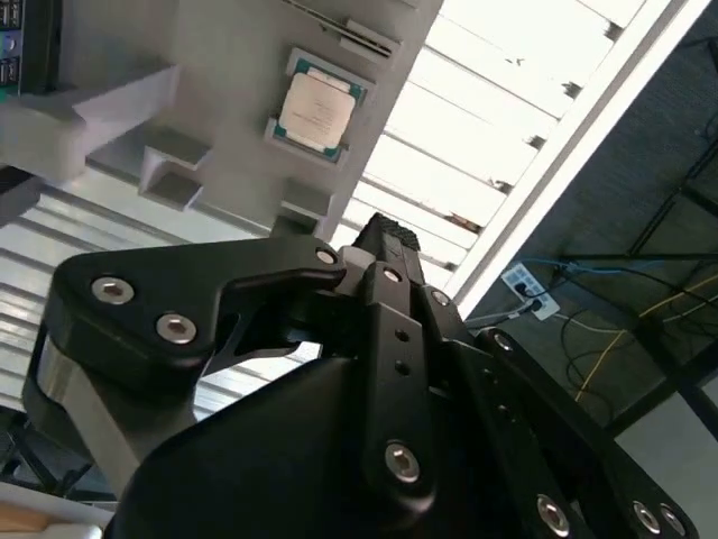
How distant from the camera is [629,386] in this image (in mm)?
1571

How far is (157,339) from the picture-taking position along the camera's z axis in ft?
0.228

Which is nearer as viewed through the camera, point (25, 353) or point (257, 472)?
point (257, 472)

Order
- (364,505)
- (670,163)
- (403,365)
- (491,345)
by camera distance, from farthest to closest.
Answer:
1. (670,163)
2. (491,345)
3. (403,365)
4. (364,505)

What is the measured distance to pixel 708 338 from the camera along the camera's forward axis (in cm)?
142.4

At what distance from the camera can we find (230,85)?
298 mm

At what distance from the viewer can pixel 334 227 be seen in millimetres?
354

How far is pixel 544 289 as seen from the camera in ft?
4.406

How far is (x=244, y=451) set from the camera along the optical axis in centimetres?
6.3

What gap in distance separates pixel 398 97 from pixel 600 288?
124.3cm

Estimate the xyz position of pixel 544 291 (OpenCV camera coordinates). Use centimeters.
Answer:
(56.0, 7.5, 132.4)

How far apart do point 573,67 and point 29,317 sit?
509 mm

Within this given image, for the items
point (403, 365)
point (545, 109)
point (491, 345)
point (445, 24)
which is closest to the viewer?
point (403, 365)

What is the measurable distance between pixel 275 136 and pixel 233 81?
0.146 ft

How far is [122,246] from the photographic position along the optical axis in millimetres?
377

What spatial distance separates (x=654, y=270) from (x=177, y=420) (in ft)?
4.942

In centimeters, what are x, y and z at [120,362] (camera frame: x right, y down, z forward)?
(-3.7, 1.5, 6.8)

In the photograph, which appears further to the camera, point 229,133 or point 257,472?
point 229,133

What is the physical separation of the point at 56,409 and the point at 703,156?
56.51 inches

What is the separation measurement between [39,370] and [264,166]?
0.265 m

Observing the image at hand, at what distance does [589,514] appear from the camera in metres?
0.089

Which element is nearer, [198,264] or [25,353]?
[198,264]

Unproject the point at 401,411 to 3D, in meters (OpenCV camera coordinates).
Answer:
(0.007, 0.024, 0.074)
